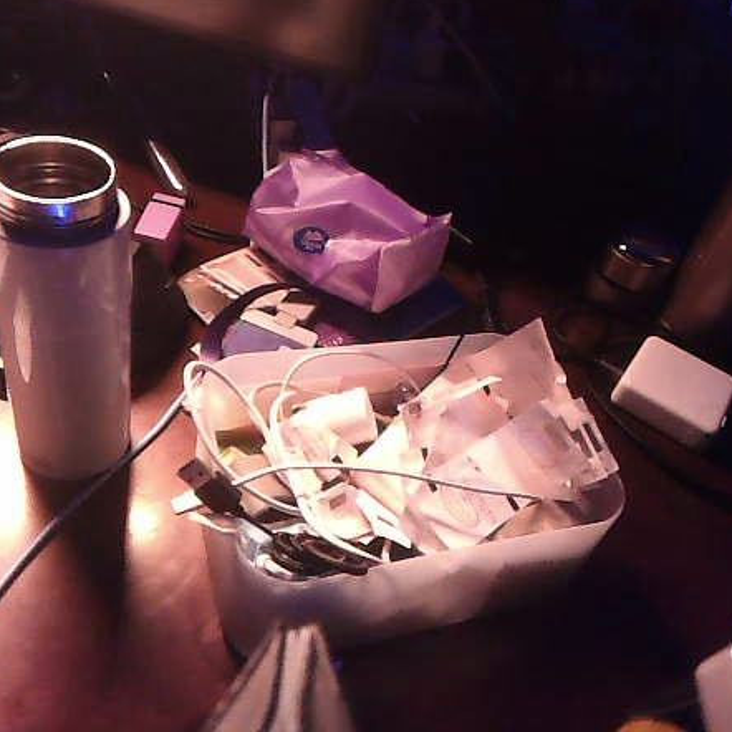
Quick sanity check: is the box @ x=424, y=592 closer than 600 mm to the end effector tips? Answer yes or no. Yes.
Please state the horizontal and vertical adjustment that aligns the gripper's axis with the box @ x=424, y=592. 35 mm to the right, 226 mm down.
